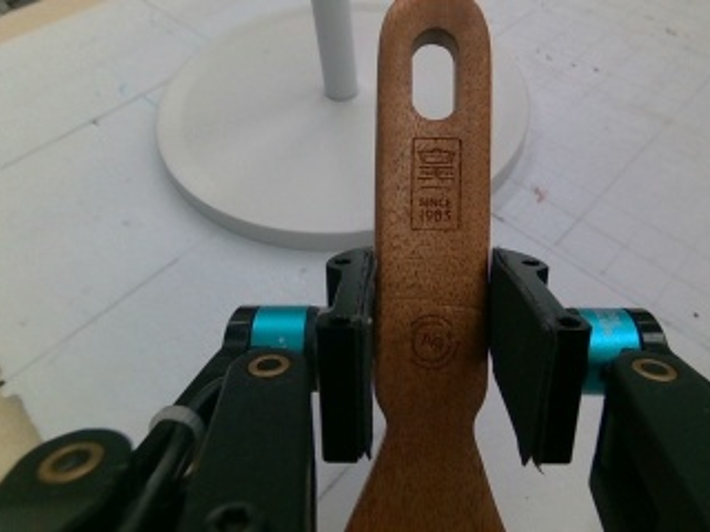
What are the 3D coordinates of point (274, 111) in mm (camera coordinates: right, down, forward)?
(-44, -85, 269)

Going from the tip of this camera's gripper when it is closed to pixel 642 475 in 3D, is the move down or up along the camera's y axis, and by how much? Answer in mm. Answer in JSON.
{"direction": "down", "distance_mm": 18}

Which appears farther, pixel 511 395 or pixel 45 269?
pixel 45 269

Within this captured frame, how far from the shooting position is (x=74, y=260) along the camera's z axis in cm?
23.3

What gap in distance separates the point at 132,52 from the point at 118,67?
0.018 meters

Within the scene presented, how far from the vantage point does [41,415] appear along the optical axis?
7.46 inches

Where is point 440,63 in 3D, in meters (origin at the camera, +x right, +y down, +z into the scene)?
(0.052, -0.122, 0.287)

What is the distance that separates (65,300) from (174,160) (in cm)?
8.4

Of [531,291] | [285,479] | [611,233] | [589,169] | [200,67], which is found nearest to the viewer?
[285,479]

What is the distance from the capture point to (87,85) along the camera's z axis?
316 mm

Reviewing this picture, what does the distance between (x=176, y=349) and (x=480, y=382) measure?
144mm

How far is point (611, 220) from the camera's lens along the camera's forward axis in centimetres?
22.3

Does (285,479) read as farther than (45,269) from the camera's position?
No

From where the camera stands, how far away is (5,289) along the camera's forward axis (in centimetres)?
22.6

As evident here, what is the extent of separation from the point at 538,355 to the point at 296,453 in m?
0.041

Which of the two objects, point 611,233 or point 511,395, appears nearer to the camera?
point 511,395

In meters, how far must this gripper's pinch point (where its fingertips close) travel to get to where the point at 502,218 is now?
0.132

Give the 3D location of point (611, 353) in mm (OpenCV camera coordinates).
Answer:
(42, 14, 75)

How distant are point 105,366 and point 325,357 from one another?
15.9 centimetres

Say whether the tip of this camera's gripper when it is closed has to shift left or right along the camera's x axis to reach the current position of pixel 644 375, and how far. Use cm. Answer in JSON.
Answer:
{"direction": "right", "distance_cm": 2.4}

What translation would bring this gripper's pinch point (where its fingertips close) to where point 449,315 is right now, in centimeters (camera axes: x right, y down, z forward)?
(0.2, 0.3, -1.7)

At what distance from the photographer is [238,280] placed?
219 millimetres

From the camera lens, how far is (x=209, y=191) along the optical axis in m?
0.237

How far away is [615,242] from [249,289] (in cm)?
16.8

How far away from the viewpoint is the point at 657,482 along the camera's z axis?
5.2 cm

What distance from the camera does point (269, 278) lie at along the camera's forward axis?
218 mm

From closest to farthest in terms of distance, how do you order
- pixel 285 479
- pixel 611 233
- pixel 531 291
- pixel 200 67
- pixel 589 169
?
pixel 285 479 < pixel 531 291 < pixel 611 233 < pixel 589 169 < pixel 200 67
